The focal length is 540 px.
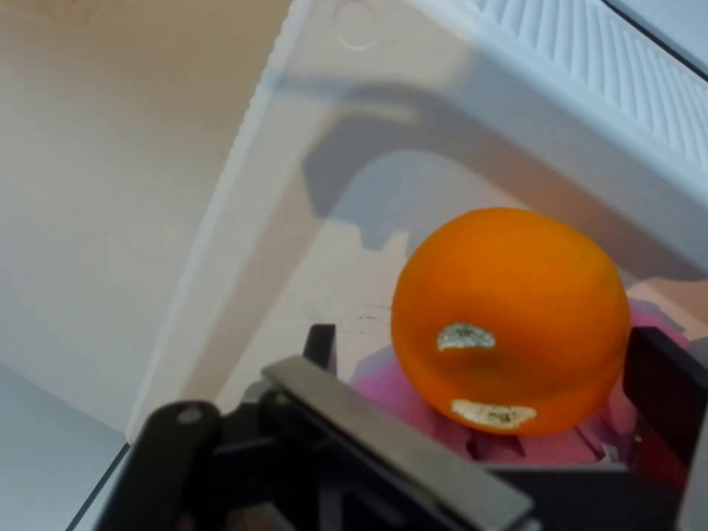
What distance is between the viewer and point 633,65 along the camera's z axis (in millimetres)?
191

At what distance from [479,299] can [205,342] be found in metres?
0.17

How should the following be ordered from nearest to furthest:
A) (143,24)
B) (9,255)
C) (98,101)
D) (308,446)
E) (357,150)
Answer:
(308,446)
(357,150)
(143,24)
(98,101)
(9,255)

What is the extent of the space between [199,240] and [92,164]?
26.8 cm

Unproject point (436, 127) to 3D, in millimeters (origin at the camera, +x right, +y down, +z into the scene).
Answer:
(26, -44, 172)

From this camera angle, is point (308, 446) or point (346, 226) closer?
point (308, 446)

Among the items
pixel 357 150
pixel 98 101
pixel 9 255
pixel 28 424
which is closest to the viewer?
pixel 357 150

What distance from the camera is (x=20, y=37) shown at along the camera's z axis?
0.39 meters

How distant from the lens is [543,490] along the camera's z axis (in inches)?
3.23

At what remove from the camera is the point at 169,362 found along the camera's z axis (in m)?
0.30

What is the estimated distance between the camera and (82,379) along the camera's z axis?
2.211 feet

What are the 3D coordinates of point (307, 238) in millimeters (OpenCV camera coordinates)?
(-18, -11, 221)

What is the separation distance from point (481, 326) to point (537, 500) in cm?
8.6

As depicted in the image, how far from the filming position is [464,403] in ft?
0.57

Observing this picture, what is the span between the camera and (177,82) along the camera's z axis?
37.6 centimetres

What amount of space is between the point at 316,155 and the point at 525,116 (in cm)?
7.2

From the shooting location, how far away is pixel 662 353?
0.454 feet

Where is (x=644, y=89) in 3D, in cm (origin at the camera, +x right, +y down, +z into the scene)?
(9.8, -5.9, 17.8)

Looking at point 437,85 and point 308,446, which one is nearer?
point 308,446

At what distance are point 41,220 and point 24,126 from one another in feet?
0.33

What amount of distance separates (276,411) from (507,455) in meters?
0.12

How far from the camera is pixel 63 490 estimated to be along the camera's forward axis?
3.218 feet

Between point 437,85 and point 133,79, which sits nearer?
point 437,85
